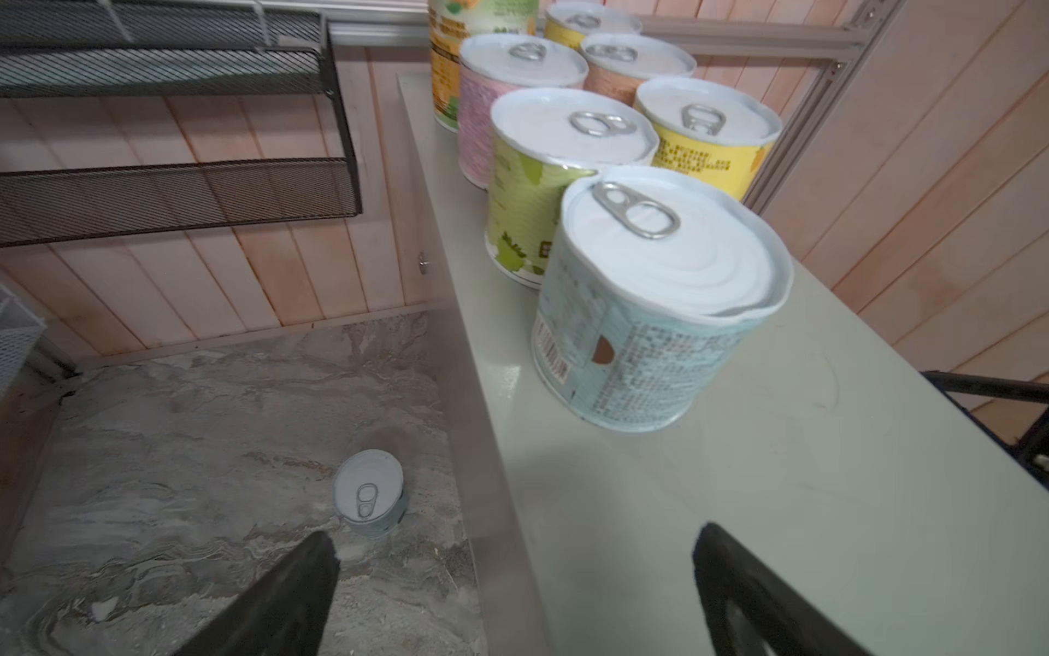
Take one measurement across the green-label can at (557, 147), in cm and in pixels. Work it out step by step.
Actual span ~ 8.6 cm
Endpoints: (486, 228), (604, 96)
Span in the image = sqrt((604 - 486)**2 + (228 - 96)**2) = 177 px
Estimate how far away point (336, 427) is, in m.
0.498
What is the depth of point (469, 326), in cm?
16.8
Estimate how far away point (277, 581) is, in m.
0.075
